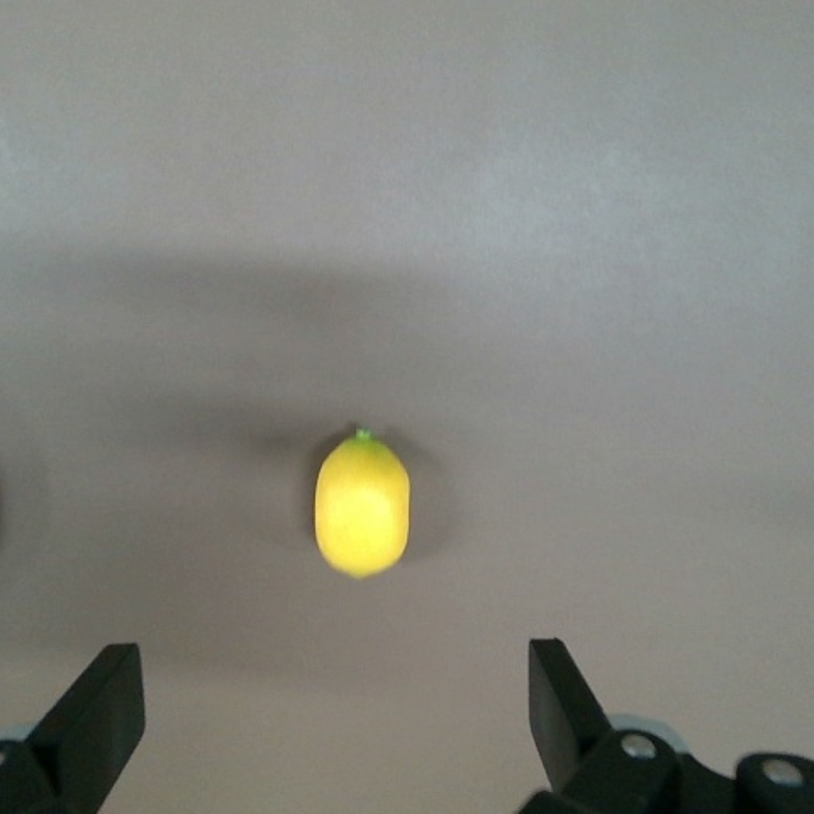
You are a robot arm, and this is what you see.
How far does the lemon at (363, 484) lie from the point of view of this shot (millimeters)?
389 mm
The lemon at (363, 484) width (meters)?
0.056 m
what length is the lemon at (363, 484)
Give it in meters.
0.092 m
